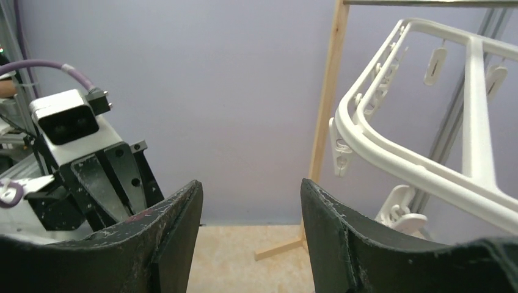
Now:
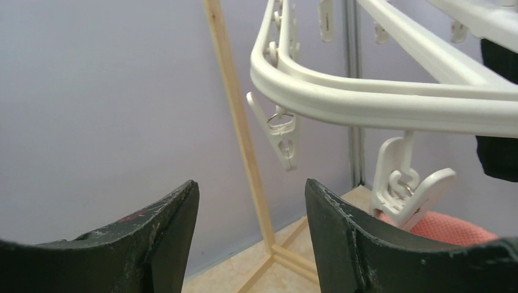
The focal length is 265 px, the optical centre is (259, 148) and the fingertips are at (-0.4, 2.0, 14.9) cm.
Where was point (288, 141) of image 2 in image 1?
[344, 158]
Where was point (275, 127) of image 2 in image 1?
[340, 145]
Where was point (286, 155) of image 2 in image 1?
[339, 166]
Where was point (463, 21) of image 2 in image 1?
out of view
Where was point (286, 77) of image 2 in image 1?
[352, 126]
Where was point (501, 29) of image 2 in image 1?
out of view
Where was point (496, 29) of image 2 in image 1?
out of view
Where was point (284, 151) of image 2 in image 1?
[339, 163]
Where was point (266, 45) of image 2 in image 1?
[355, 94]
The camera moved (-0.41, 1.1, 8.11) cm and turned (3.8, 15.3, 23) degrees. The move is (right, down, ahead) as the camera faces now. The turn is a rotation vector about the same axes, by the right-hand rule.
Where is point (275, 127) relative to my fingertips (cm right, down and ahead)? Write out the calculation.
Same point in image 1: (340, 145)
Lens distortion: small
Corrected for the turn = (340, 145) rotated by (-3.8, -15.3, -23) degrees = (265, 146)
Shift in y = 146 - 127 = 19 px
Pixels from centre = 146 - 148 = -2 px
Depth = (focal length × move down - pixels from centre × move ahead) / shift = (265 × 1.1 - (-2) × 8.11) / 19 = (291.5 - (-16.22)) / 19 = 307.72 / 19 = 16.2 cm
Right of the camera = (x - centre x) × depth / focal length = (275 - 259) × 16.2 / 265 = 1.0 cm
Down from the camera = (y - centre y) × depth / focal length = (127 - 148) × 16.2 / 265 = -1.3 cm
From the fingertips = (right, down, depth) - fingertips = (1.0, -1.3, 16.2) - (-0.4, 2.0, 14.9) = (1.4, -3.3, 1.3) cm
Is that point where the fingertips would close? no
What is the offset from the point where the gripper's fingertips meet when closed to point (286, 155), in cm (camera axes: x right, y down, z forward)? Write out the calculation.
Same point in image 1: (339, 166)
Lens distortion: small
Corrected for the turn = (339, 166) rotated by (-3.8, -15.3, -23) degrees = (272, 164)
Shift in x = 272 - 286 = -14 px
Pixels from centre = 272 - 259 = 13 px
Depth = (focal length × move right - pixels from centre × move ahead) / shift = (265 × (-0.41) - 13 × 8.11) / (-14) = (-108.65 - 105.43) / (-14) = -214.08 / (-14) = 15.3 cm
Right of the camera = (x - centre x) × depth / focal length = (286 - 259) × 15.3 / 265 = 1.6 cm
Down from the camera = (y - centre y) × depth / focal length = (155 - 148) × 15.3 / 265 = 0.4 cm
From the fingertips = (right, down, depth) - fingertips = (1.6, 0.4, 15.3) - (-0.4, 2.0, 14.9) = (2.0, -1.6, 0.4) cm
Is that point where the fingertips would close? maybe
